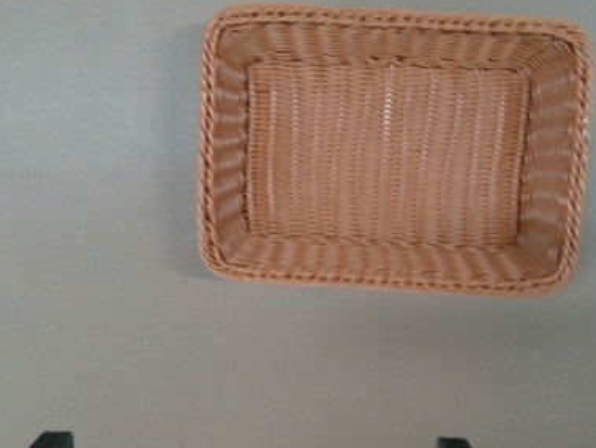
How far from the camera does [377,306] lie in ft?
2.055

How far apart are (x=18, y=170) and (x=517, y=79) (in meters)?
0.504

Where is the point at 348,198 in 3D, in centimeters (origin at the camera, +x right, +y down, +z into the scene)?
(5.0, -2.5, 61.3)

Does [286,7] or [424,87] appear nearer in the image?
[286,7]

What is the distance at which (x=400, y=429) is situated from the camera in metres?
0.638

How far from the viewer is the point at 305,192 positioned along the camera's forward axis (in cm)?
61.3

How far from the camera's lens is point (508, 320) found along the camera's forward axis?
0.625m

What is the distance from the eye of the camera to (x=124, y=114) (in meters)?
0.611

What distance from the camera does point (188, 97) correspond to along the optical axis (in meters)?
0.608

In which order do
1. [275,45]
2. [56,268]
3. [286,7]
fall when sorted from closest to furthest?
[286,7] < [275,45] < [56,268]

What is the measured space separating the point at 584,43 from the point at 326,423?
43.8 cm

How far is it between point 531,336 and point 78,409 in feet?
1.578

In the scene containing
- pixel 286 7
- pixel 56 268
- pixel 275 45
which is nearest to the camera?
pixel 286 7

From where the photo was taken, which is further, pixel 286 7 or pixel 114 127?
pixel 114 127

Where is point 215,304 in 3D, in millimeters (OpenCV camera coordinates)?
(-85, 83, 629)

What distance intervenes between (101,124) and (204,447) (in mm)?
352

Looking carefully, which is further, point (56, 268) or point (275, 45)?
point (56, 268)

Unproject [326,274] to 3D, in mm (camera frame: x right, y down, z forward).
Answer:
(26, 47, 567)

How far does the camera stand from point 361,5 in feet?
1.959

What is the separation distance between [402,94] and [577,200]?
0.620 ft

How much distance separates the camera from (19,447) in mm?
648

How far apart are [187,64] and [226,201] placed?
5.67 inches

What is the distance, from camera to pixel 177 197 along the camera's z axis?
618 millimetres
